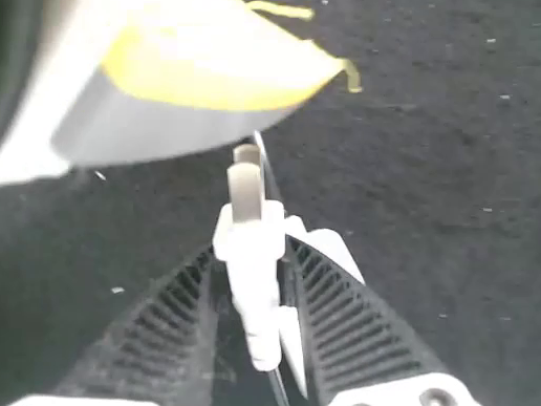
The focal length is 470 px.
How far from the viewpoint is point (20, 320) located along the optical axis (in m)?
0.15

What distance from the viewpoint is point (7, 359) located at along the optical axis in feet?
0.49

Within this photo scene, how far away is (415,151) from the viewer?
0.567 feet

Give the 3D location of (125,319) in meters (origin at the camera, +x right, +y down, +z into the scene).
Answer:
(-0.029, 0.023, 0.097)

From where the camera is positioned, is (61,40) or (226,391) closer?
(61,40)

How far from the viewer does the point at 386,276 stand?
16.7 centimetres

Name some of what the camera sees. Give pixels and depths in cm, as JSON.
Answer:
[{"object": "small white two-prong plug", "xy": [250, 270], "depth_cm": 10.8}]

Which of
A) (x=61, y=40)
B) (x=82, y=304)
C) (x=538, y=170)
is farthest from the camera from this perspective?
(x=538, y=170)

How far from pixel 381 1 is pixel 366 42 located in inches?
0.70

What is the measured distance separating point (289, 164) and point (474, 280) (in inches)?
3.10

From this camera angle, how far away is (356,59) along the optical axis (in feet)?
0.57

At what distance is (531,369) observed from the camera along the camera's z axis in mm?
170

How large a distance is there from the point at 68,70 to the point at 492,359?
0.544 feet

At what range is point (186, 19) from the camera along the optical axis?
66mm

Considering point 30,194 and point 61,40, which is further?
point 30,194

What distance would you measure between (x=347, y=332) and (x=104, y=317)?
92 mm

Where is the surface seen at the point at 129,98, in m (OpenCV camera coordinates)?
(-0.019, -0.015, 0.066)

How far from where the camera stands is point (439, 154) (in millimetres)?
174
